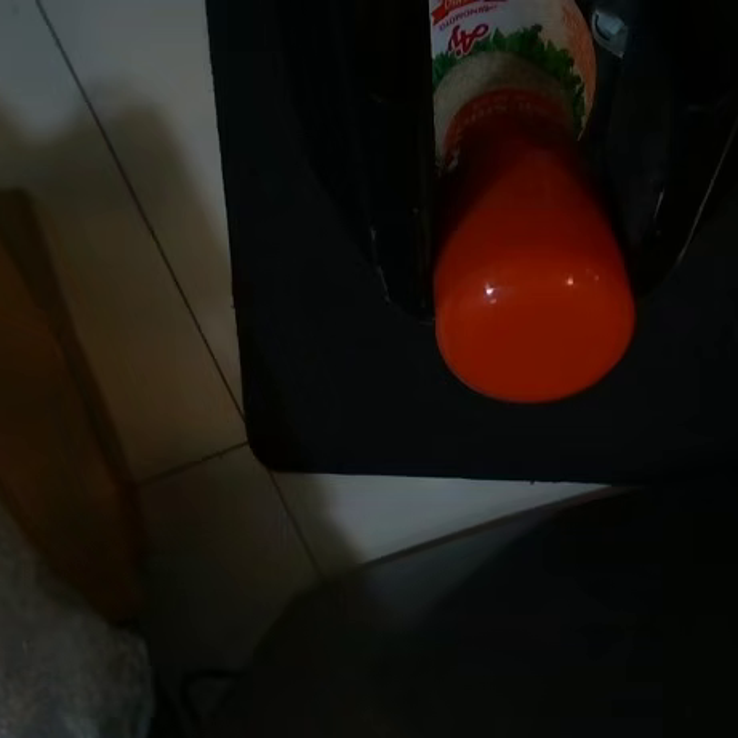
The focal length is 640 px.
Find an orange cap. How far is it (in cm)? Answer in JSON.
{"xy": [530, 284], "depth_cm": 7.1}
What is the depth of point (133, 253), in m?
0.737
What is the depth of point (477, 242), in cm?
7.5
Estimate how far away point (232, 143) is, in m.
0.689
